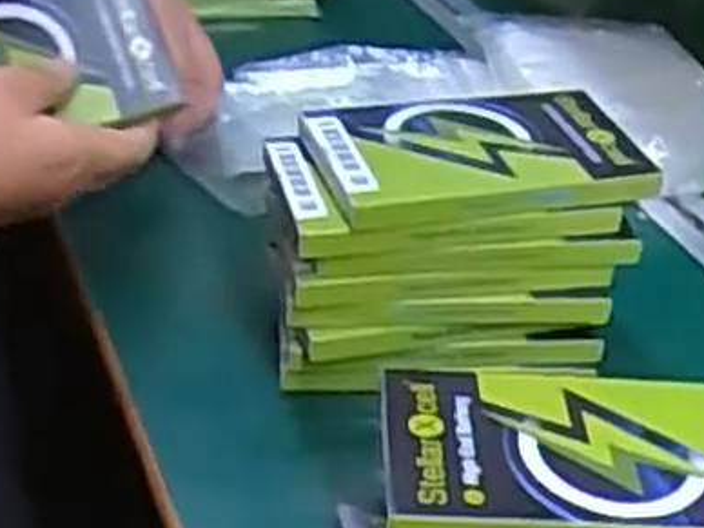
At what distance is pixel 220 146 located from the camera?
2.283 ft

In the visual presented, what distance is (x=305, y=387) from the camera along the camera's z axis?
54.0 centimetres

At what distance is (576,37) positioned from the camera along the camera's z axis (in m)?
0.749

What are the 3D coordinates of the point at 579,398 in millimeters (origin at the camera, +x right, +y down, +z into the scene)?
(80, 47, 453)

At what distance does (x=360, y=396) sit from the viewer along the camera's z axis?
546 mm

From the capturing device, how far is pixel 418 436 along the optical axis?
16.84 inches

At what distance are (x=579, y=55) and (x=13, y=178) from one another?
1.122 feet

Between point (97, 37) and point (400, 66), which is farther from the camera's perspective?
point (400, 66)

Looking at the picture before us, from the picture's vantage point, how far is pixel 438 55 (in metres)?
0.803

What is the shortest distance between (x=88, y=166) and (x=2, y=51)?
0.079 metres

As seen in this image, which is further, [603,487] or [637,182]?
[637,182]

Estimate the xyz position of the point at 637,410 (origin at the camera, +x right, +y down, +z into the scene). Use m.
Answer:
(0.100, 0.051, 0.451)

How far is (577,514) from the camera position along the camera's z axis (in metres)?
0.402

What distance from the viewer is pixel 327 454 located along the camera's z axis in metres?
0.530

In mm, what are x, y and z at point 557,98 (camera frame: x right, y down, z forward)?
(91, -73, 566)

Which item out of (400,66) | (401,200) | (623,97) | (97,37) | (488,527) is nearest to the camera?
(488,527)

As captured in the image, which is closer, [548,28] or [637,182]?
[637,182]

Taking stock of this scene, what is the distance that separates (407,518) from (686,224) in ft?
1.113

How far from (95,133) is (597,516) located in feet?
0.930

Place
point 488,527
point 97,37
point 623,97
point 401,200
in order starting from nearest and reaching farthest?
point 488,527 → point 401,200 → point 97,37 → point 623,97

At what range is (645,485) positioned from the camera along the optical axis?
1.358 feet

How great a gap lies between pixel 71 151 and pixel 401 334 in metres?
0.163

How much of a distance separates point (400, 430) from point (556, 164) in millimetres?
145
